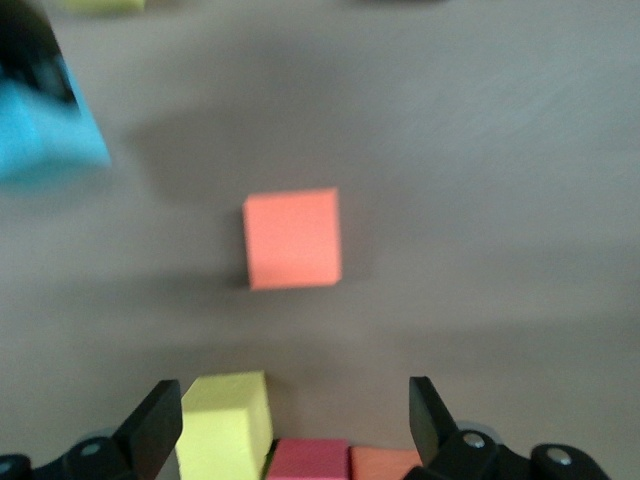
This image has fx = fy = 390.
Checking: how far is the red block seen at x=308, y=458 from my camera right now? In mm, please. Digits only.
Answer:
309
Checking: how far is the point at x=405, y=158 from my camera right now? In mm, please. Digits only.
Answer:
306
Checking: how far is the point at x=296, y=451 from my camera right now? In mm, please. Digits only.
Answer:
323
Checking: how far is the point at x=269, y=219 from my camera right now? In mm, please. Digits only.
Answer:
259
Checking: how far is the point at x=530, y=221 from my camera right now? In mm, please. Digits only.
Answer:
306
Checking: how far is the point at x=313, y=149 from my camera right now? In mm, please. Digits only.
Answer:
309
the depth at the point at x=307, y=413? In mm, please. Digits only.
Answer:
338
